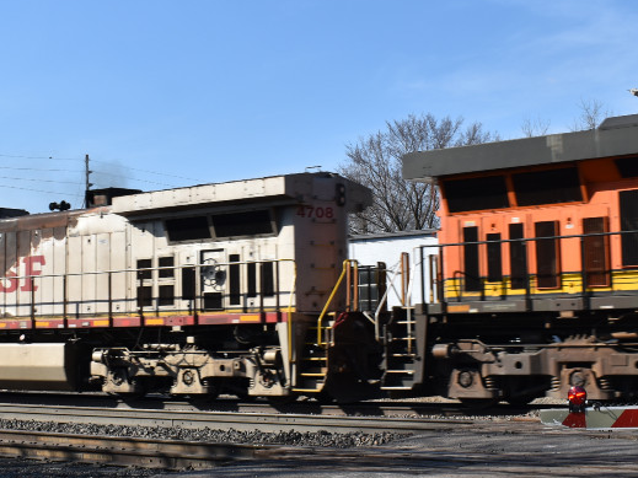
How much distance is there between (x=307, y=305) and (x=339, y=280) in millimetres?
685

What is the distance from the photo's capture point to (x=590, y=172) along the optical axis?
13.8 metres

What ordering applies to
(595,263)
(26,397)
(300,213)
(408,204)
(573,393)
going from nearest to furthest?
(573,393)
(595,263)
(300,213)
(26,397)
(408,204)

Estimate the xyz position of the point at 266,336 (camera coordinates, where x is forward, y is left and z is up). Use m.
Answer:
(16.23, 0.86, -1.55)

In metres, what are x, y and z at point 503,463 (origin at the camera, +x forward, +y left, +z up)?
(9.06, -1.57, -1.94)

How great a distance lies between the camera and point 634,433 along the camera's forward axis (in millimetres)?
11205

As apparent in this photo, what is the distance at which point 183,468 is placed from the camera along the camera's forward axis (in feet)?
30.9

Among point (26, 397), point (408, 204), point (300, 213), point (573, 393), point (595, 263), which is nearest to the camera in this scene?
point (573, 393)

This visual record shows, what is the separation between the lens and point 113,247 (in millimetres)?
17858

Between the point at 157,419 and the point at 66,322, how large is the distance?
4.34 meters

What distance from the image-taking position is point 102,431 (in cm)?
1277

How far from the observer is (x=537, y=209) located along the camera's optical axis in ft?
46.4

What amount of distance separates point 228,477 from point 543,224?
696 centimetres

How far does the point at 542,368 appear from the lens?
1346 cm

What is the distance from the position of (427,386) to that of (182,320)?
14.3 ft

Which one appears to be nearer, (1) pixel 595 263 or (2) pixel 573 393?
(2) pixel 573 393

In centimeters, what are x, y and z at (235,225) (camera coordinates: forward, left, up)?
(1663, 139, 22)

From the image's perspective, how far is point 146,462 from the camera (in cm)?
967

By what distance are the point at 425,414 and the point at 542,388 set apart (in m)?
1.63

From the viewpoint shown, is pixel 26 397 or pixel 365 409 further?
pixel 26 397

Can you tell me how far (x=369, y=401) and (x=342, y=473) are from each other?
7175 mm

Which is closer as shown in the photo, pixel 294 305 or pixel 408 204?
pixel 294 305

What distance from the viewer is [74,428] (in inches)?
521
